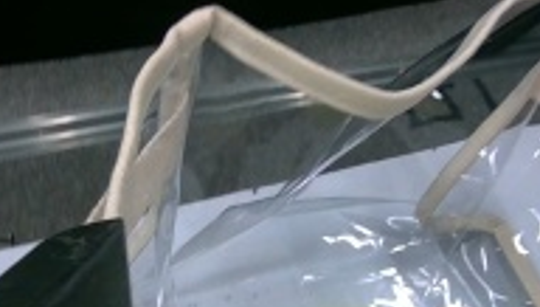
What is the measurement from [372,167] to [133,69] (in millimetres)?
1085

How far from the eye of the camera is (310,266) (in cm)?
35.4

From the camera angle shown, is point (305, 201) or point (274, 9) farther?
point (274, 9)

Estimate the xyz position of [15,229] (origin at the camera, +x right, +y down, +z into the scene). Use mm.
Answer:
(-468, 144, 1173)

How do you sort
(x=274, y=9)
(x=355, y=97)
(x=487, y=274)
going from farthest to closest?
(x=274, y=9) > (x=487, y=274) > (x=355, y=97)

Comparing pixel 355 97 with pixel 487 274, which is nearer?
pixel 355 97

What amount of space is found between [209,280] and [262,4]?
982mm

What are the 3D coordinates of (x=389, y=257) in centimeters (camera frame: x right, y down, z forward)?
(7.2, 6.2, 35.6)

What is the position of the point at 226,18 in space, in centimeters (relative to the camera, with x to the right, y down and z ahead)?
(-1.3, -4.1, 19.4)

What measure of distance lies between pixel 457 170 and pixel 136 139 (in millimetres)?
206

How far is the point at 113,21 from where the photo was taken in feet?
3.99

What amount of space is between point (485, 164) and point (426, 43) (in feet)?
3.16

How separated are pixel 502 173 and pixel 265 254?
16.4cm

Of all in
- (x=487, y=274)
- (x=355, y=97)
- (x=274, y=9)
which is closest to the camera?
(x=355, y=97)

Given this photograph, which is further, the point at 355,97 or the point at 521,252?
the point at 521,252

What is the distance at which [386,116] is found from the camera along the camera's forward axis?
19.9 cm

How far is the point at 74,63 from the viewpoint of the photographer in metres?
1.41

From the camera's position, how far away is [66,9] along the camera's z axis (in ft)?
3.85

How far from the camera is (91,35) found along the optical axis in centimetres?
123.0

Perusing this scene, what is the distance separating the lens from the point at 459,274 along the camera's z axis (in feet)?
1.14

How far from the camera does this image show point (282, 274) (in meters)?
0.35

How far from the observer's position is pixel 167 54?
7.17 inches

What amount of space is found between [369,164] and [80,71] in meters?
1.12
